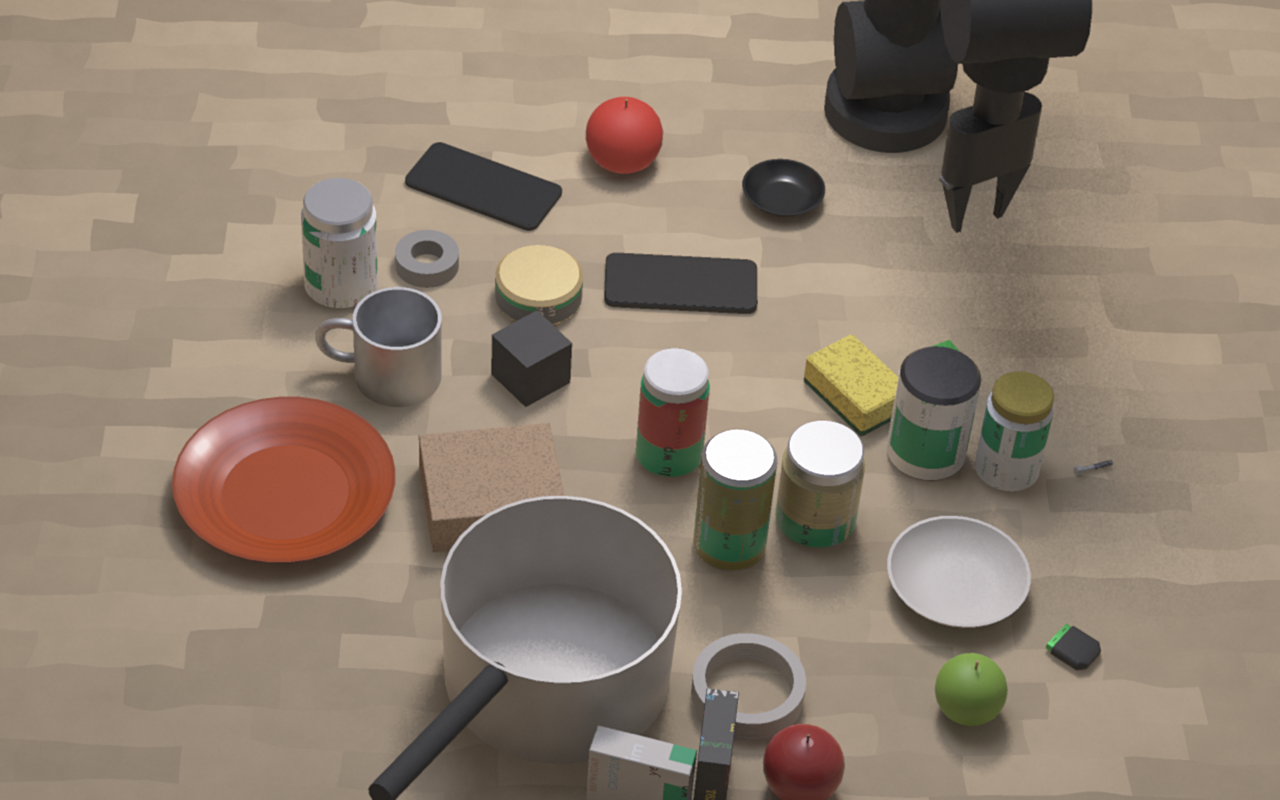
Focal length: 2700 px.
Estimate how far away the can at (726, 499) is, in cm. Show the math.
Physical span ≈ 6.5 cm
Opposite edges: (697, 495), (771, 505)
Apparent span = √((771 - 697)² + (505 - 495)²) = 75 px
Depth = focal length × physical span / apparent span = 2700 × 6.5 / 75 = 234.0 cm
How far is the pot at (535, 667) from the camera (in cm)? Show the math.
Physical span ≈ 19.7 cm
Opposite edges: (443, 636), (660, 709)
Apparent span = √((660 - 443)² + (709 - 636)²) = 229 px
Depth = focal length × physical span / apparent span = 2700 × 19.7 / 229 = 232.3 cm
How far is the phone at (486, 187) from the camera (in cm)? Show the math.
Physical span ≈ 15.1 cm
Opposite edges: (417, 162), (550, 210)
Apparent span = √((550 - 417)² + (210 - 162)²) = 141 px
Depth = focal length × physical span / apparent span = 2700 × 15.1 / 141 = 289.1 cm
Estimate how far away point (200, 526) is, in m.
2.387
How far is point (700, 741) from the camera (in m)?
2.178
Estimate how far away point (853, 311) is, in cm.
264.5
